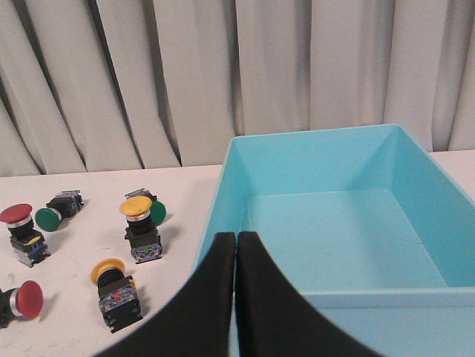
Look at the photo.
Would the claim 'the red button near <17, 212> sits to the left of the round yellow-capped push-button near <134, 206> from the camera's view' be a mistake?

no

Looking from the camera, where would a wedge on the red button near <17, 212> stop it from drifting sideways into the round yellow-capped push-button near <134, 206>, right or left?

right

